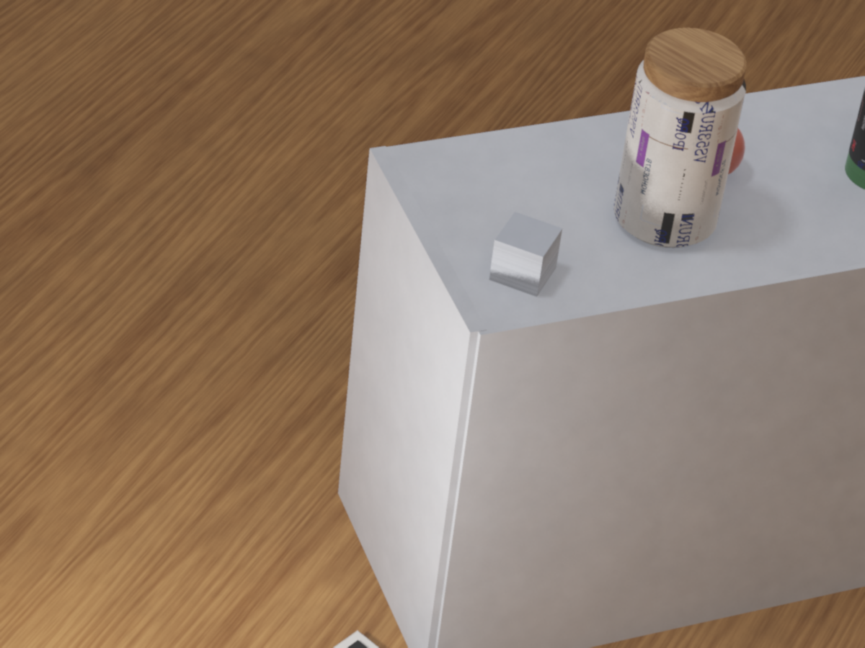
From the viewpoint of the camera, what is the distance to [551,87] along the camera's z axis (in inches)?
93.30

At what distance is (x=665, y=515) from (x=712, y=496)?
0.037 m

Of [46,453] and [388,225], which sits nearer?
[388,225]

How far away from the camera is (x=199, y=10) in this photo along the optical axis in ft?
7.921

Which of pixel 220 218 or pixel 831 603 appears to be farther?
pixel 220 218

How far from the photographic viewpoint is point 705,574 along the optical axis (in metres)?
1.822

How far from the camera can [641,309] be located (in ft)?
5.264

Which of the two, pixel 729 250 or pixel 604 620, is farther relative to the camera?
pixel 604 620

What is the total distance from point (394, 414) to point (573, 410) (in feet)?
0.528

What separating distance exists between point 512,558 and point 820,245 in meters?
0.309

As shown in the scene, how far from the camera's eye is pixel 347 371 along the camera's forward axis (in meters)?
2.037

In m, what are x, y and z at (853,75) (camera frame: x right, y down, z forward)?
(0.419, -0.248, 2.432)

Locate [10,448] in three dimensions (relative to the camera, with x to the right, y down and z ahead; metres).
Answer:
(-0.334, 0.099, 1.935)

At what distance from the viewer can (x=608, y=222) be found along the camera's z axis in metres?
1.666

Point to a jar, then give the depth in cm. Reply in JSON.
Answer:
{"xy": [680, 137], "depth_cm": 158.4}

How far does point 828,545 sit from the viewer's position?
1.852 metres

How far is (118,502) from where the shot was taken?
190.1 cm

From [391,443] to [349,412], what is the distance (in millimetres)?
100
